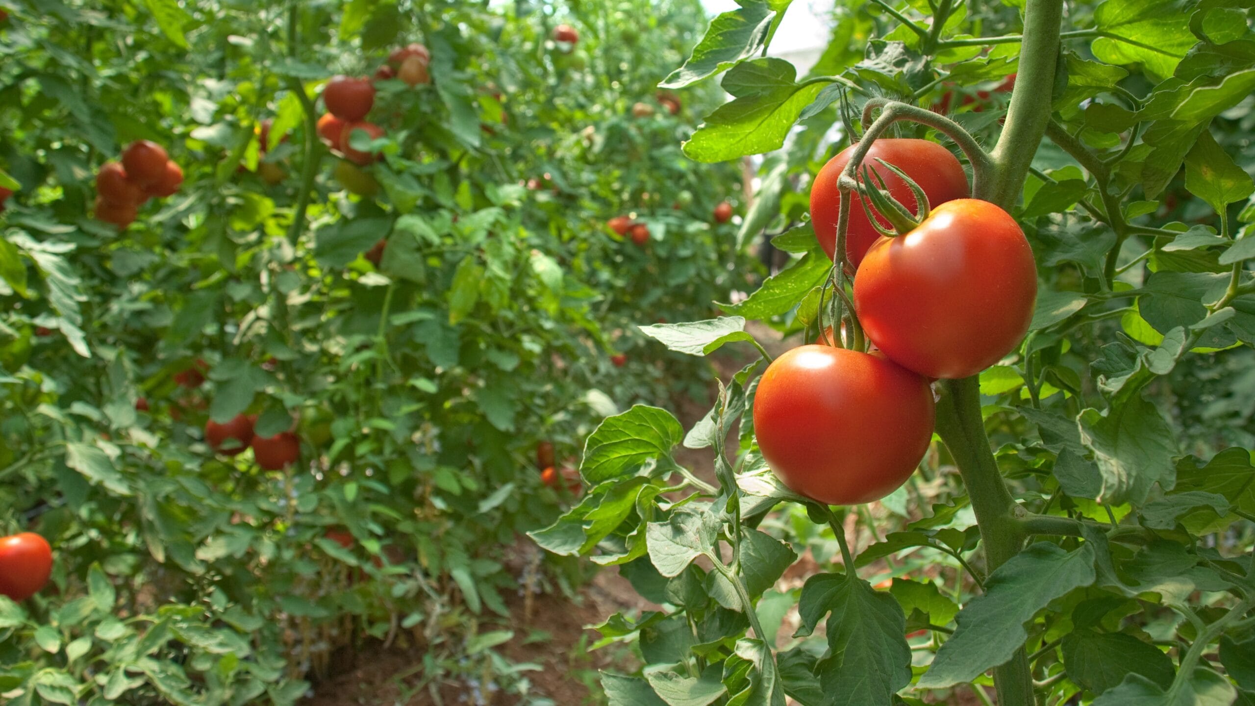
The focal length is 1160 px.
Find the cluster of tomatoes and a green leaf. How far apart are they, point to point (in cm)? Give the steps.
Cluster of tomatoes: pixel (905, 327), depth ≈ 46.1 cm
Green leaf: pixel (1008, 611), depth ≈ 45.5 cm
Gap in the image plane ≈ 11.9 cm
Depth gap = 46.1 - 45.5 = 0.6 cm
Distance = √(gap in the image plane² + depth gap²) = √(11.9² + 0.6²) = 11.9 cm
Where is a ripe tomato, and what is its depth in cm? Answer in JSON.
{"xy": [842, 423], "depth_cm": 46.9}
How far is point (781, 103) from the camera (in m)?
0.556
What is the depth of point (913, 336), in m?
0.461
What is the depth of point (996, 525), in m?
0.520
